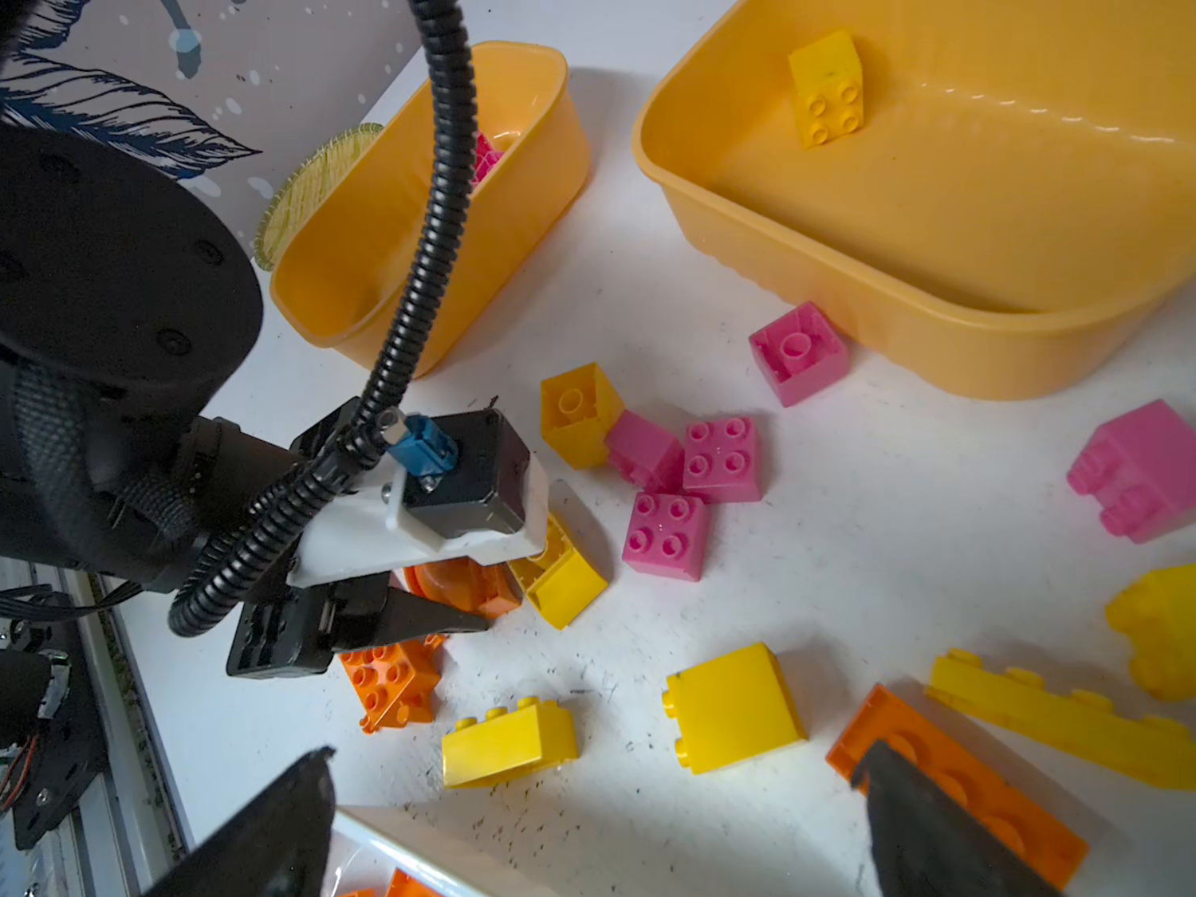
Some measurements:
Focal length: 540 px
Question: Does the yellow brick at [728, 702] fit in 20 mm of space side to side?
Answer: No.

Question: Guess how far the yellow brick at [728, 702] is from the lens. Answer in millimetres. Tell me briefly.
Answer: Roughly 189 mm.

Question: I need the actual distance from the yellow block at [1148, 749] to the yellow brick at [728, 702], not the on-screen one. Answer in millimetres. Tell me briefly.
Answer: Best guess: 111 mm.

